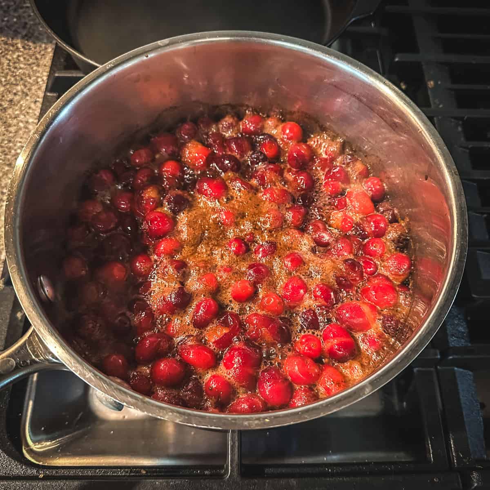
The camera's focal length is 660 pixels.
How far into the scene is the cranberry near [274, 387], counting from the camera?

29.7 cm, roughly.

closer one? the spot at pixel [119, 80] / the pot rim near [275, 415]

Closer: the pot rim near [275, 415]

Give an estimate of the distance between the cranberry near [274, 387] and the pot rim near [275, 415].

Just about 4.7 cm.

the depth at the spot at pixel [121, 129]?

35.2 cm from the camera.

